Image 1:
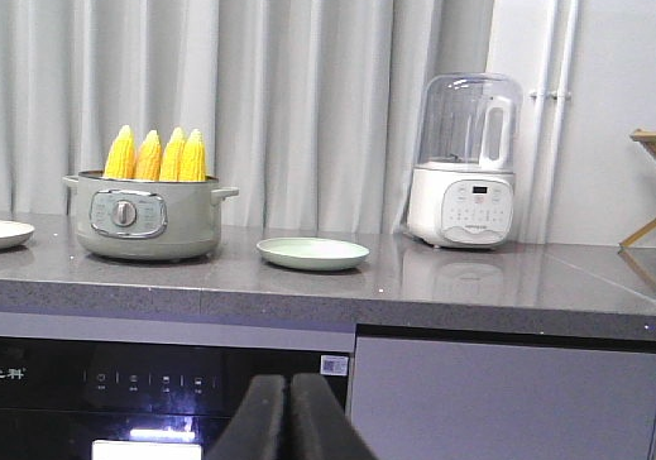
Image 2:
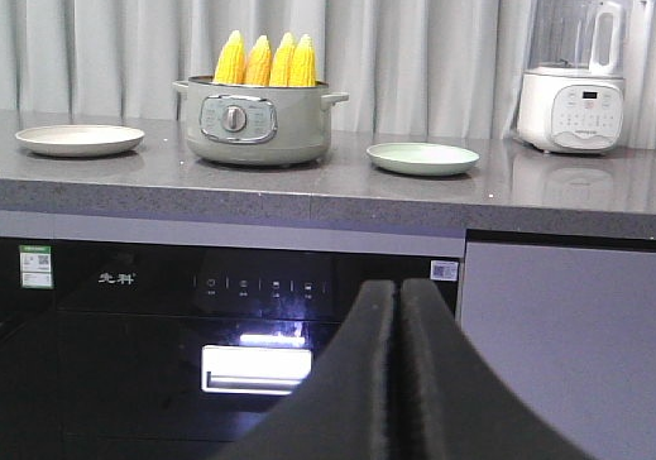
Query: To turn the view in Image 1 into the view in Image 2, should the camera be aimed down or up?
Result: down
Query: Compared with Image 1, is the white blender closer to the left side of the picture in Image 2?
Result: no
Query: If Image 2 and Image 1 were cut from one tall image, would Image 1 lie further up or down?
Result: up
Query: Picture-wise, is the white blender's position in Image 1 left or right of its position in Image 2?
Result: left
